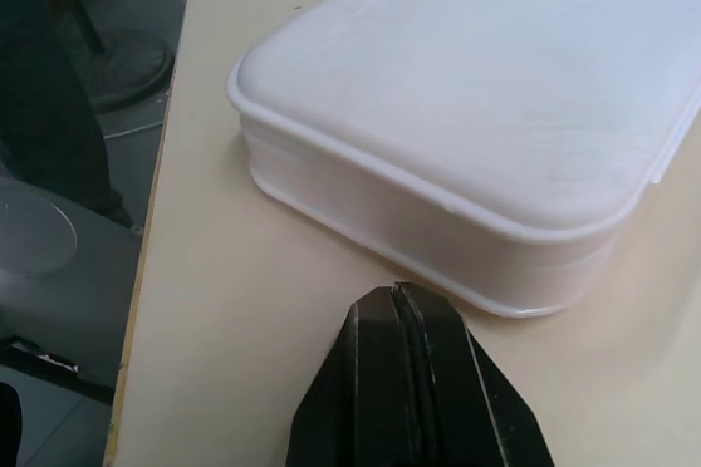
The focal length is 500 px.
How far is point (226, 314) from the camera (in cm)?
10.1
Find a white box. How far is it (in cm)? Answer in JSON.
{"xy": [474, 119], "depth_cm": 8.4}
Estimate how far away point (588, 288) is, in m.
0.097
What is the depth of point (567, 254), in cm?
8.4
